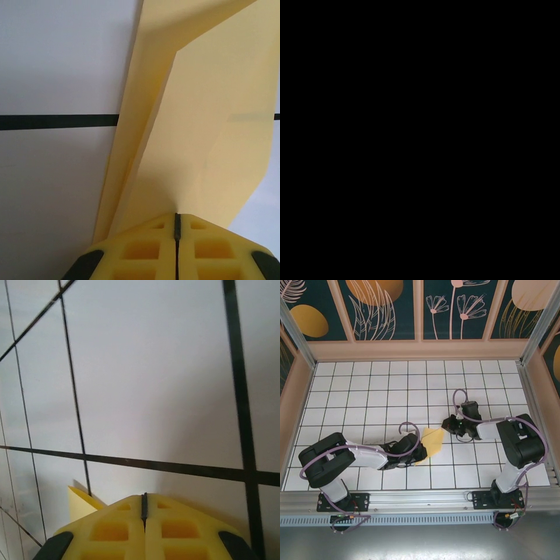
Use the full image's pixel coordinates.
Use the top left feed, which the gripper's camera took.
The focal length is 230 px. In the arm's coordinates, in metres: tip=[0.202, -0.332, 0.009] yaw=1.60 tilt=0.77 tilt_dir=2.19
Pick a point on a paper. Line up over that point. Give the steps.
Paper: at (210, 128)
Where the gripper would land: (172, 222)
Offset right in the picture ≈ 0.016 m
Offset up in the picture ≈ 0.040 m
Picture right, in the arm's axes = (cos(yaw), sin(yaw)) = (cos(1.60), sin(1.60)) = (-0.029, 1.000)
Picture up, in the arm's axes = (-sin(yaw), cos(yaw)) = (-1.000, -0.029)
Move = offset right × picture right + offset up × picture up = 0.016 × (-0.029, 1.000) + 0.040 × (-1.000, -0.029) = (-0.040, 0.015) m
Goal = tip + move = (0.202, -0.332) + (-0.040, 0.015) = (0.162, -0.317) m
Length of the move = √((-0.040)² + 0.015²) = 0.043 m
Lined up before the move (within 0.02 m)? 0.043 ≥ 0.02, so no
